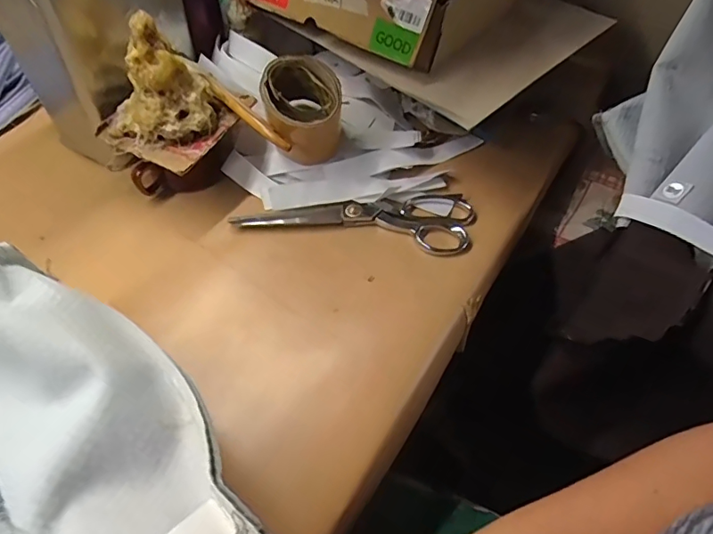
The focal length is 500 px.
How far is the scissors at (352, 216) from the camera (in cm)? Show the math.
Opposite edges: (228, 221), (474, 221)
Physical size across the line of sight: about 25.3 cm
Apparent size = 474 - 228 = 246 px
Distance from the camera = focal length * physical size / apparent size = 500 * 25.3 / 246 = 51.4 cm
